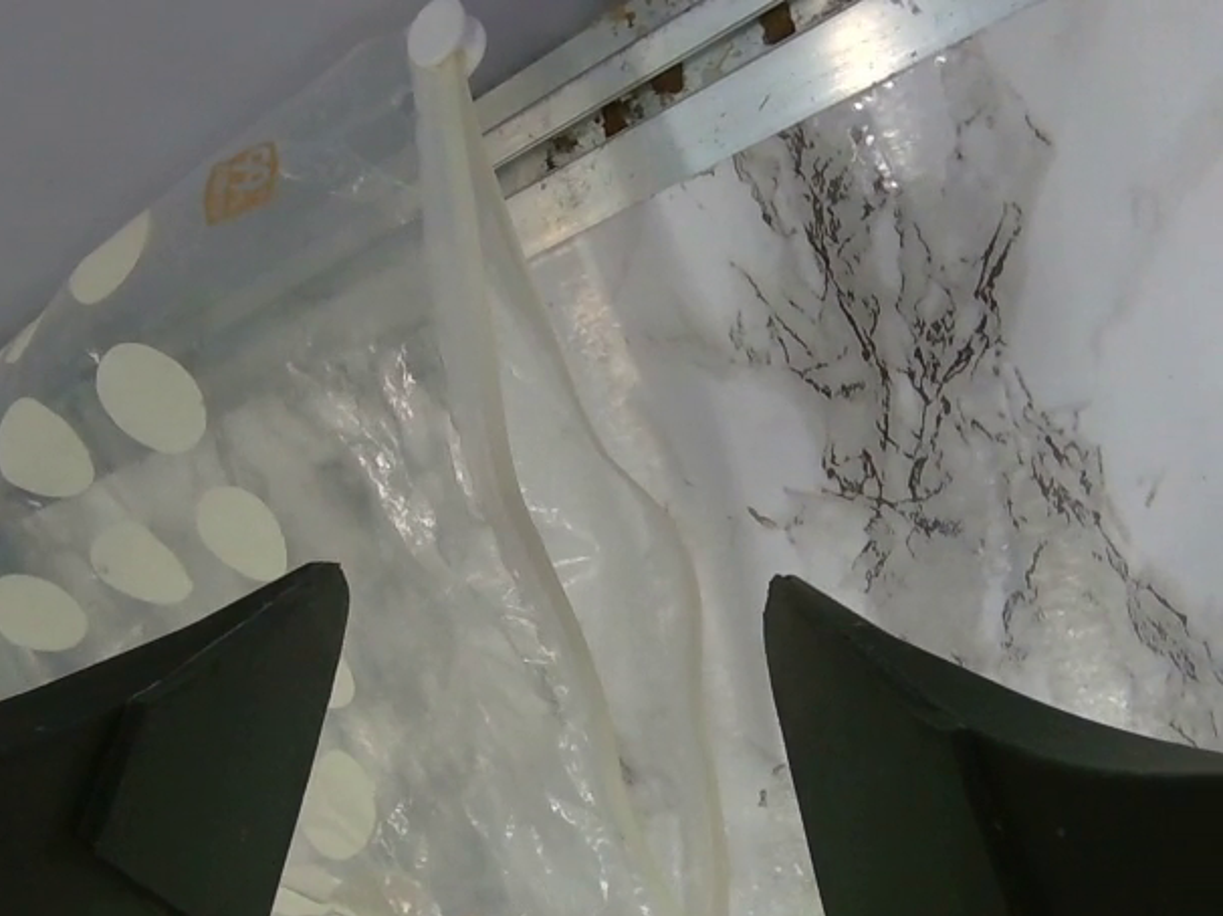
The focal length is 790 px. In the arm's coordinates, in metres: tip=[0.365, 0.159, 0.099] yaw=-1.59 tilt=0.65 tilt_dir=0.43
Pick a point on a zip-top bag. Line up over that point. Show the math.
Zip-top bag: at (194, 465)
Spot straight below the gripper: (653, 478)
Error right in the picture ≈ -0.105 m
Error up in the picture ≈ 0.010 m
Picture right, in the arm's axes = (cos(yaw), sin(yaw)) = (cos(-1.59), sin(-1.59)) = (-0.019, -1.000)
Picture up, in the arm's axes = (-sin(yaw), cos(yaw)) = (1.000, -0.019)
Move = error right × picture right + error up × picture up = -0.105 × (-0.019, -1.000) + 0.010 × (1.000, -0.019) = (0.012, 0.105) m
New position = tip + move = (0.365, 0.159) + (0.012, 0.105) = (0.377, 0.264) m
Length of the move = √(0.012² + 0.105²) = 0.106 m
Already lined up (within 0.02 m)? 0.106 ≥ 0.02, so no
